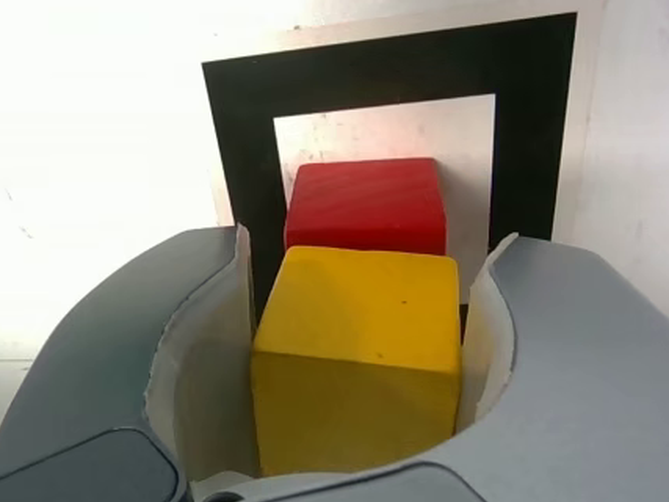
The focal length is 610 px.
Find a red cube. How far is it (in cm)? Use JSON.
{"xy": [364, 206], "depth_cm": 15.9}
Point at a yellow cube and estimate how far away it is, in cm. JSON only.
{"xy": [358, 356], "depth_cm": 11.2}
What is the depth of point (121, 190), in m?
0.202
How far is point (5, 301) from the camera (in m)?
0.241
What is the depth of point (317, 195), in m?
0.168
